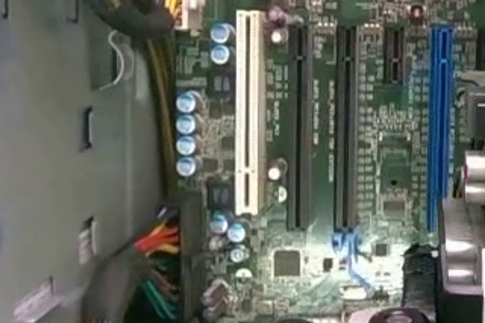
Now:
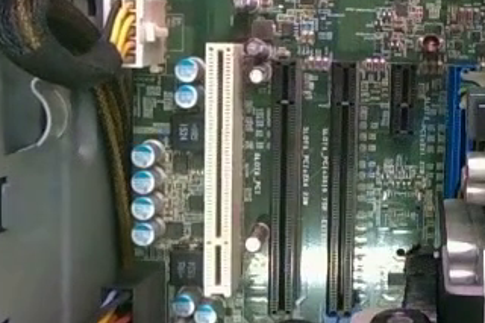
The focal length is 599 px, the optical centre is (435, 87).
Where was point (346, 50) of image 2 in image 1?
[348, 17]
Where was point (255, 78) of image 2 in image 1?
[275, 38]
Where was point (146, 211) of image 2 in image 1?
[188, 147]
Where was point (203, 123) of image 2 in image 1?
[234, 75]
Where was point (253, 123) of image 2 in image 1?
[273, 77]
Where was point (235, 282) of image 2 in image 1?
[260, 205]
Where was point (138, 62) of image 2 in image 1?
[184, 25]
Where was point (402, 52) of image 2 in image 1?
[393, 18]
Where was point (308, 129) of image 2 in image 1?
[318, 82]
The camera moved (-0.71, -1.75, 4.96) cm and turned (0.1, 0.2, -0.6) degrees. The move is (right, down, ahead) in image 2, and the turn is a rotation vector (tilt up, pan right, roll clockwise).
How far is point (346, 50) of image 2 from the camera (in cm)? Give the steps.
In image 1: (348, 17)
Lens distortion: small
Without the rotation = (348, 17) rotated by (-0.1, -0.2, 0.6) degrees = (347, 17)
Parallax in y = 17 − 50 = -33 px
Pixels from centre = 17 − 87 = -70 px
Depth = (focal length × move down − pixels from centre × move ahead) ÷ parallax = (599 × (-1.75) − (-70) × 4.96) ÷ (-33) = (-1048.25 − (-347.2)) ÷ (-33) = -701.05 ÷ (-33) = 21.2 cm
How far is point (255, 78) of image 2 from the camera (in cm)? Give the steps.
In image 1: (275, 38)
Lens distortion: small
Without the rotation = (275, 38) rotated by (-0.1, -0.2, 0.6) degrees = (273, 37)
Parallax in y = 37 − 78 = -41 px
Pixels from centre = 37 − 87 = -50 px
Depth = (focal length × move down − pixels from centre × move ahead) ÷ parallax = (599 × (-1.75) − (-50) × 4.96) ÷ (-41) = (-1048.25 − (-248)) ÷ (-41) = -800.25 ÷ (-41) = 19.5 cm
